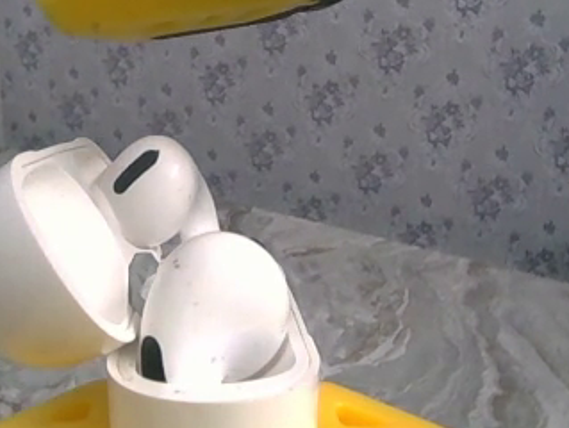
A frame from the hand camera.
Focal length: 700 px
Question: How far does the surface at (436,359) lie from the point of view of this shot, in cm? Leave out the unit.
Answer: 53.5

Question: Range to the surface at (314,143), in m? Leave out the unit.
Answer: 0.733

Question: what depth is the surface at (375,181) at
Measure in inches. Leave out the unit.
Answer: 28.9

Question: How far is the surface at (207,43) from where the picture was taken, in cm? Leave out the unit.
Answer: 71.5

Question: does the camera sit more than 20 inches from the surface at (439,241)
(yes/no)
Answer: Yes.

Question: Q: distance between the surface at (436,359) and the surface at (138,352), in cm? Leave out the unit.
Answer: 49.1

